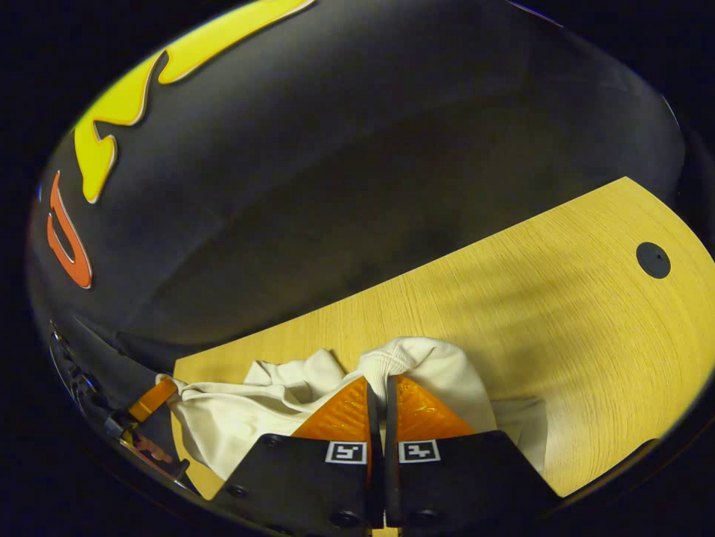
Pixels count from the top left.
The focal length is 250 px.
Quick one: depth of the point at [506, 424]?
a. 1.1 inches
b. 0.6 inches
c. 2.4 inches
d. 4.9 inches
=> d
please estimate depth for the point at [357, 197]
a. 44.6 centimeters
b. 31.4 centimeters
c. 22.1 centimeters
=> c
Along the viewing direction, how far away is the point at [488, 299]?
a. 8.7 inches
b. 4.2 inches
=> a
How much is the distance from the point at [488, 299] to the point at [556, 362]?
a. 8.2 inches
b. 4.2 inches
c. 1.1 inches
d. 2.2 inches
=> b
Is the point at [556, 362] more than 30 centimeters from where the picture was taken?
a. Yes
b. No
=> b
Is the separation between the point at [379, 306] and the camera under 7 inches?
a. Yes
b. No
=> b
